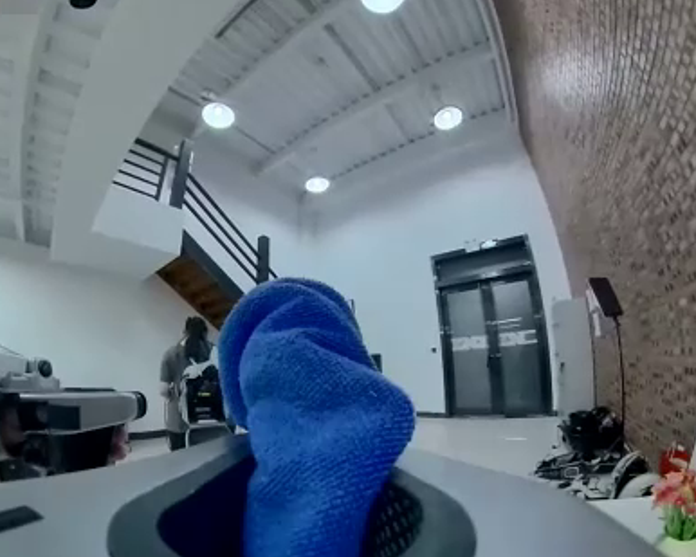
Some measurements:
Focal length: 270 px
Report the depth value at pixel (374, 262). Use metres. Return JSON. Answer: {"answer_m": 6.16}
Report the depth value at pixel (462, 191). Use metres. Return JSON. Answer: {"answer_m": 5.44}
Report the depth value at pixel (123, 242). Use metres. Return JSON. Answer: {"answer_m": 2.34}
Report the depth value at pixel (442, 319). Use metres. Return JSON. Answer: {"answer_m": 5.23}
